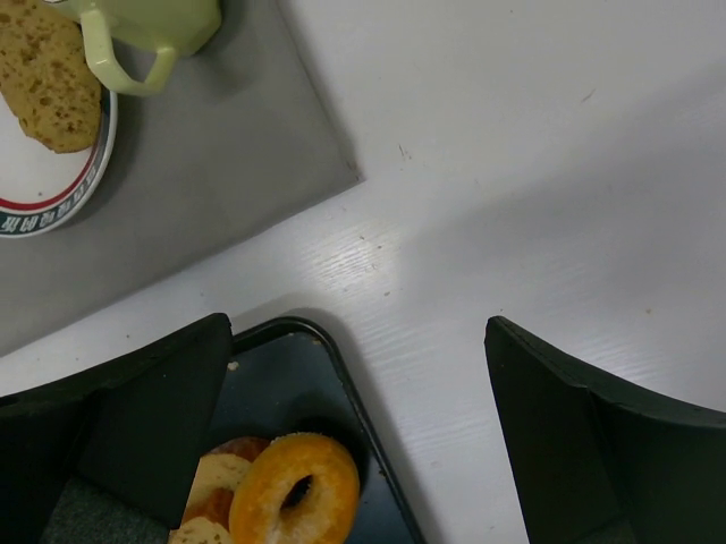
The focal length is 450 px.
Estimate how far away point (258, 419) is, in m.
0.35
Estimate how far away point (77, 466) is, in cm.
7.3
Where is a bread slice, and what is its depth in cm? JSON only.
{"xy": [49, 87], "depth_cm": 31.1}
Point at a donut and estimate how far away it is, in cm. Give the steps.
Position in the image: (261, 518)
Edge pixels: (237, 488), (359, 488)
Size in the image = 359 - 237 = 122 px
Real size ~ 8.3 cm
Depth = focal length * real size / size in the image = 450 * 8.3 / 122 = 30.6 cm
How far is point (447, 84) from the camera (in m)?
0.30
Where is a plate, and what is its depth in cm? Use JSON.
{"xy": [47, 186], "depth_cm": 35.0}
